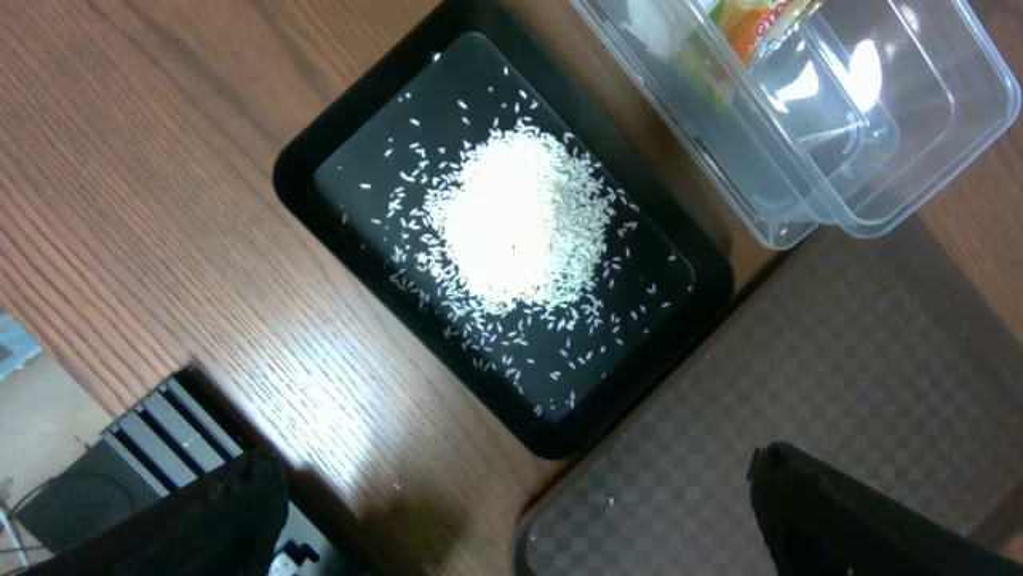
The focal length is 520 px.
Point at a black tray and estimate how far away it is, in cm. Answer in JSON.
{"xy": [491, 63], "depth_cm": 36.5}
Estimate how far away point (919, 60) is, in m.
0.330
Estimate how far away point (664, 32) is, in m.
0.338
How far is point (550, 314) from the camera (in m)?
0.378
